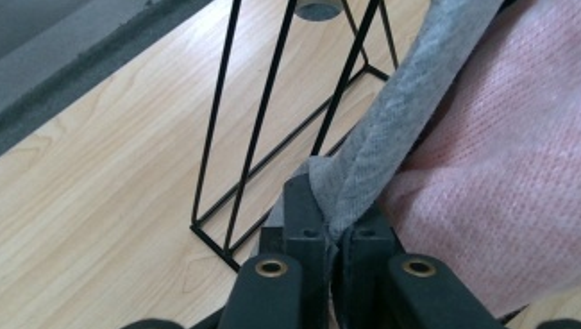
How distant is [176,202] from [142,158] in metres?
0.049

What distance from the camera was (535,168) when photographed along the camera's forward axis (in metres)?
0.078

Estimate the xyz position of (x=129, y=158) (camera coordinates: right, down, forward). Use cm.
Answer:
(-11.9, -0.4, 28.5)

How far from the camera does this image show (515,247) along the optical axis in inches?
3.22

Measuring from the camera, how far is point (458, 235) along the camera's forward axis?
0.088 meters

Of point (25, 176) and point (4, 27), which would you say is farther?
point (4, 27)

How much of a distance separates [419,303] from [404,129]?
3.6 cm

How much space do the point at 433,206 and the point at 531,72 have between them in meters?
0.039

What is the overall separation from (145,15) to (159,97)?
44.97 inches

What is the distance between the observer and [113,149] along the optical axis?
0.949 feet

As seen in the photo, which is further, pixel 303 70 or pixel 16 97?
pixel 16 97

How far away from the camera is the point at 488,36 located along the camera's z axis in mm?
102

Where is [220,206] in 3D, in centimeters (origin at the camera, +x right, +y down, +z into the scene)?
(-4.7, 2.8, 25.9)

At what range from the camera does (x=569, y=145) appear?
0.075 m

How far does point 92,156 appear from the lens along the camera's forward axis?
28.7 cm

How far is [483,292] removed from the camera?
84 millimetres

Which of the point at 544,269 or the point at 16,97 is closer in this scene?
the point at 544,269

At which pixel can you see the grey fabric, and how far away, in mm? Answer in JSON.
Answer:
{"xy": [421, 77], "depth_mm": 76}
